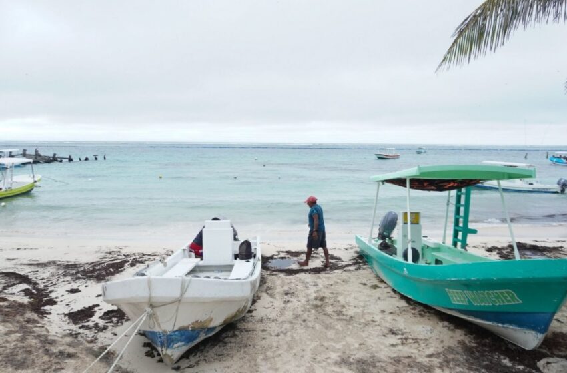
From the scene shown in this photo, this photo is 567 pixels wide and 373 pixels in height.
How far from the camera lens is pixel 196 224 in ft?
54.6

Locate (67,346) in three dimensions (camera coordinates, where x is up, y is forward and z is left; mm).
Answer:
(-2266, 5277, 3070)

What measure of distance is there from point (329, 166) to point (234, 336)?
54425 millimetres

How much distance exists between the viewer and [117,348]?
17.5 feet

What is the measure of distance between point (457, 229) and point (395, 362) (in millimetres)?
4273

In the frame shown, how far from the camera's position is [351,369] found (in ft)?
15.8

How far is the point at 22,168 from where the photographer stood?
54.9 meters

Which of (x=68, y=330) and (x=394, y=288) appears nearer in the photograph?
(x=68, y=330)

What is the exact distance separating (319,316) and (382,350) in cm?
135

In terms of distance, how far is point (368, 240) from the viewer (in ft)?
29.8

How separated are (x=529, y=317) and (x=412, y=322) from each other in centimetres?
172

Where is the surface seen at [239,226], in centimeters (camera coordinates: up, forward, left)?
(-176, 1652, 197)

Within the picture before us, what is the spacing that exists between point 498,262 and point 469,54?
11.9 ft

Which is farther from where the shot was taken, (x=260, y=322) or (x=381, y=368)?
(x=260, y=322)

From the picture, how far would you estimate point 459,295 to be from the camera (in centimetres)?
534

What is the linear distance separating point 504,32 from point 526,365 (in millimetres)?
4842

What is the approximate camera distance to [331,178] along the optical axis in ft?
126

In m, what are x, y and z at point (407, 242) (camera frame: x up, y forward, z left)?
(-1.17, 7.74, -2.57)

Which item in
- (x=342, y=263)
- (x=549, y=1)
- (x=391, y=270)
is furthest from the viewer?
(x=342, y=263)

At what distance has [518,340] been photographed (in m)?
5.10

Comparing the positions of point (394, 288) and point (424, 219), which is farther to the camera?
point (424, 219)

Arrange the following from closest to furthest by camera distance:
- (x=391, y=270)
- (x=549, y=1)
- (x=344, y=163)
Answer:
(x=549, y=1) → (x=391, y=270) → (x=344, y=163)

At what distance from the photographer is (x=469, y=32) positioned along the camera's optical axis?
20.4ft
